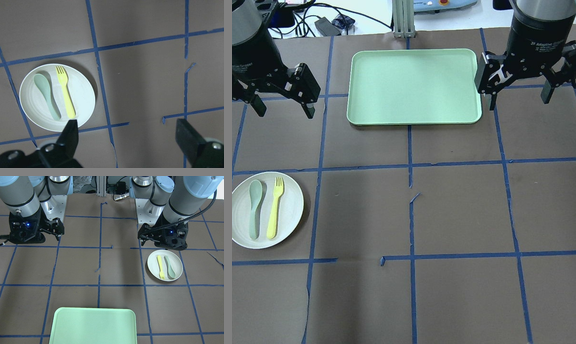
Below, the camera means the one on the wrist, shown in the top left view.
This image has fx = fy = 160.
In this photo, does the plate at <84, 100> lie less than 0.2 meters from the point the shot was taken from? no
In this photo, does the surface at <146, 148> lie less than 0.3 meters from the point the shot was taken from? no
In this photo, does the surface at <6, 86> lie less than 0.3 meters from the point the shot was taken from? no
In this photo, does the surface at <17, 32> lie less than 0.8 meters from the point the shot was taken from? yes
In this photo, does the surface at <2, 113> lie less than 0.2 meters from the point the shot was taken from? no
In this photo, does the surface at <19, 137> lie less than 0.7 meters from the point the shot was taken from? yes
